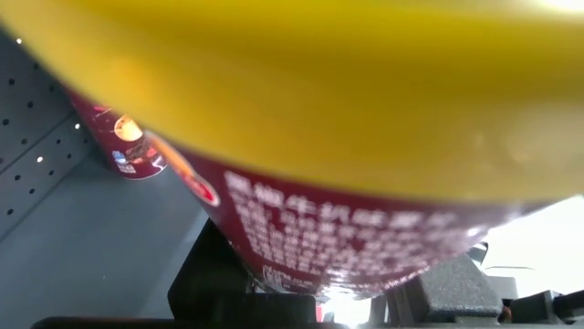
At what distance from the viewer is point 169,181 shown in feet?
1.168

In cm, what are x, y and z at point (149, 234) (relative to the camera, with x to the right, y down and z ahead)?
(-14.8, 6.9, 30.9)

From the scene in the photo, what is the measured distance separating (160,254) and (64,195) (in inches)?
5.13

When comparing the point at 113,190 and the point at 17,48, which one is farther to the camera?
the point at 113,190

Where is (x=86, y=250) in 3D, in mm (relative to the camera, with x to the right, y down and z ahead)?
(-200, 80, 289)

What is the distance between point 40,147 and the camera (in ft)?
0.968

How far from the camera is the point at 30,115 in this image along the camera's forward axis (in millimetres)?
275

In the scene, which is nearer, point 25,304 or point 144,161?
point 25,304

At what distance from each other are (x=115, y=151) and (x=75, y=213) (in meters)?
0.081

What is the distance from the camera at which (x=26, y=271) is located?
271 mm

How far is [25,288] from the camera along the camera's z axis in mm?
263

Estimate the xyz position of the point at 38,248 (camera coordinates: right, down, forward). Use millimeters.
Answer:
(-242, 77, 285)

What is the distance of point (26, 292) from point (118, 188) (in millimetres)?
121

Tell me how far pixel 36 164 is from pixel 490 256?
23.52 inches

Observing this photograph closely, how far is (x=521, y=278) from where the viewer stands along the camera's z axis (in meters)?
0.438

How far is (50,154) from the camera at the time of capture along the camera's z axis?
0.308 metres

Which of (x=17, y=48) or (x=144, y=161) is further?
(x=144, y=161)

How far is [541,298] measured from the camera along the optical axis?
1.092 ft

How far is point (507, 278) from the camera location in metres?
0.437

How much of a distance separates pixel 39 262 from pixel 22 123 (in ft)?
0.420

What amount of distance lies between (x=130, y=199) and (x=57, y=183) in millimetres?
79
